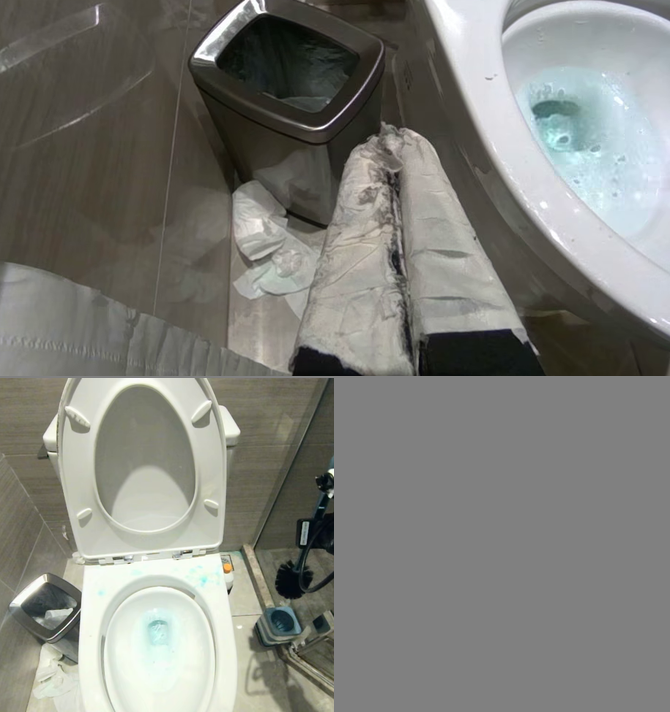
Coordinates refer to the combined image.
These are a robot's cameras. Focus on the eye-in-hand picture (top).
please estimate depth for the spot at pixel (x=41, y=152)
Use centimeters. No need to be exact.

Depth: 29 cm.

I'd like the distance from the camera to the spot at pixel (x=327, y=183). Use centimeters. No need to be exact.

Around 66 cm.

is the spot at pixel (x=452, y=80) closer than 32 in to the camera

yep

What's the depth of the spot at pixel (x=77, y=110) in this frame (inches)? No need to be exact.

The depth is 13 in.

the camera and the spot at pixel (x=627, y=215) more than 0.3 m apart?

yep

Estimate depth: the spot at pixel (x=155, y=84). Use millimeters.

Approximately 508 mm.

